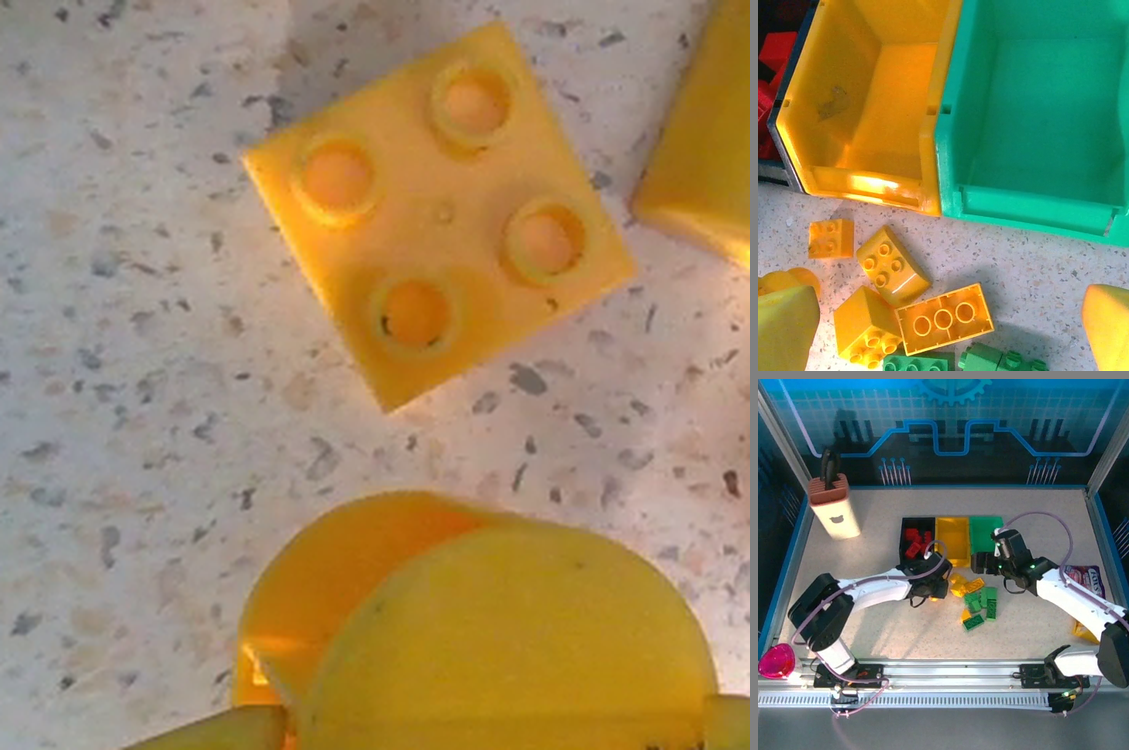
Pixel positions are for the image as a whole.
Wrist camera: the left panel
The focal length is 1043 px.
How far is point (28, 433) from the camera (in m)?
0.124
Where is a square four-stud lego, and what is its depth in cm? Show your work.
Position in the image: (439, 212)
Edges: (311, 285), (570, 141)
Span in the image = sqrt((570 - 311)^2 + (285 - 141)^2) = 296 px
Actual span: about 3.1 cm
Distance = focal length * actual span / span in the image = 1043 * 3.1 / 296 = 10.9 cm
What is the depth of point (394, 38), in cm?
12.8
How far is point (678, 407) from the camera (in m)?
0.132
